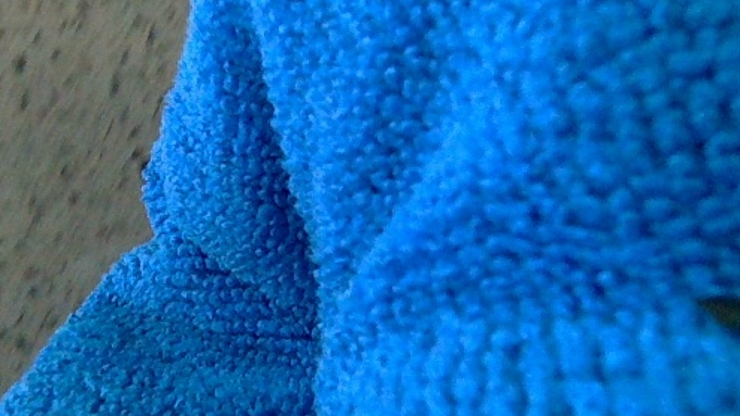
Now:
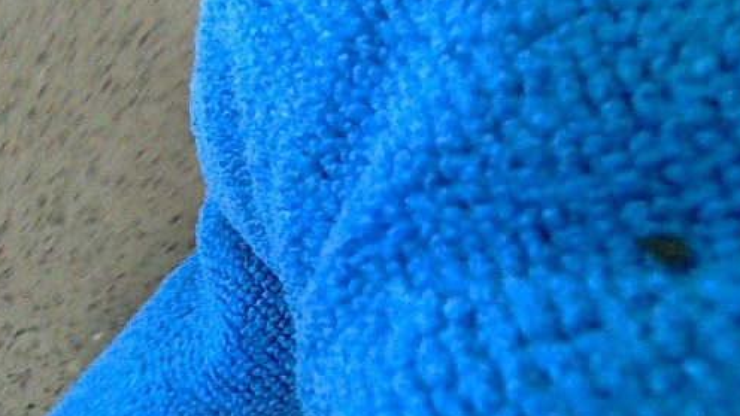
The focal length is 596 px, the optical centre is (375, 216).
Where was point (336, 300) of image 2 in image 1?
moved
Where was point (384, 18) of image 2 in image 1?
moved
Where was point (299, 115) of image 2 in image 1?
moved
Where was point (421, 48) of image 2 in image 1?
moved
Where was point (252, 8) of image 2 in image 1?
moved
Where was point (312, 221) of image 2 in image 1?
moved
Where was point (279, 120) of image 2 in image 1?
moved
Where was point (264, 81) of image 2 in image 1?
moved
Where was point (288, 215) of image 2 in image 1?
moved
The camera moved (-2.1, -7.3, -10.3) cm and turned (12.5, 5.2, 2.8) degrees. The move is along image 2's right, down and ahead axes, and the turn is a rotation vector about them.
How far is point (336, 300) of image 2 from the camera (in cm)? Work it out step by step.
In image 1: it moved, so can't triangulate
Estimated depth ≈ 6.2 cm
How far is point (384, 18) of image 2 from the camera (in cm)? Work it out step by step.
In image 1: it moved, so can't triangulate
Estimated depth ≈ 6.3 cm
